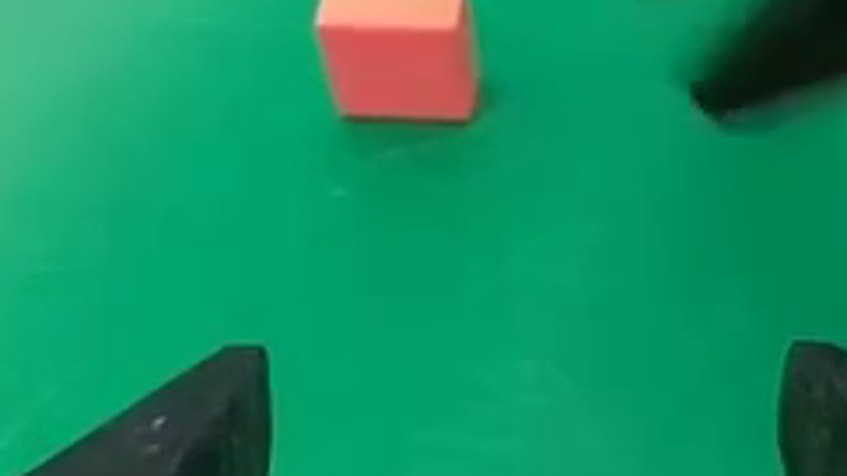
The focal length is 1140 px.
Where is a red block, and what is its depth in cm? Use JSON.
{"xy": [397, 47], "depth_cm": 24.5}
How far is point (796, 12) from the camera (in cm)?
16.0
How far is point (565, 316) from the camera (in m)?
0.228
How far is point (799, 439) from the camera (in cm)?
10.3
